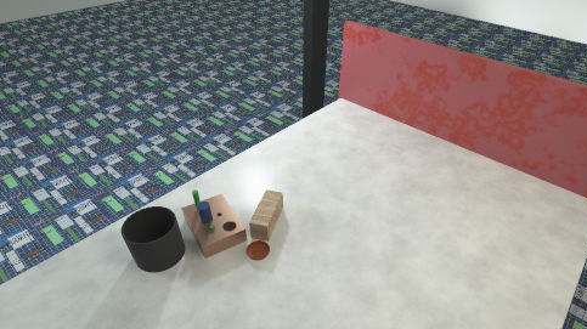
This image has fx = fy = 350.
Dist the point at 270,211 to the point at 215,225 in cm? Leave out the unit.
11.8
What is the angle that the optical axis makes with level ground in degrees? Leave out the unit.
37
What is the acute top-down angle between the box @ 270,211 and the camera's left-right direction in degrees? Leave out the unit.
75
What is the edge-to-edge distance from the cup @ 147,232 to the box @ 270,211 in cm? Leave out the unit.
13.7
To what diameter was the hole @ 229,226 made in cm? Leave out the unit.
2.9
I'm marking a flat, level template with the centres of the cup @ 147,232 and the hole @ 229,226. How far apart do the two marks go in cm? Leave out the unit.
14.7
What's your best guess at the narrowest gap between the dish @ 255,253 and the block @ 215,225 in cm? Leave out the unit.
1.6
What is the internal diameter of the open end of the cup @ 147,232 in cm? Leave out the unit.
9.4
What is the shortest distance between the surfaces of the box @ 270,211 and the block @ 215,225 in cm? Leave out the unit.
1.0
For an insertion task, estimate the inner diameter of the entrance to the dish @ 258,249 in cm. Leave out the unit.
4.5
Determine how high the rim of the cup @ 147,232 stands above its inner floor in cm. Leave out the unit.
8.4
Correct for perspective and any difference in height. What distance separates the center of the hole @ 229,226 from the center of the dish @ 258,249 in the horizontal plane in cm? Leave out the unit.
7.3
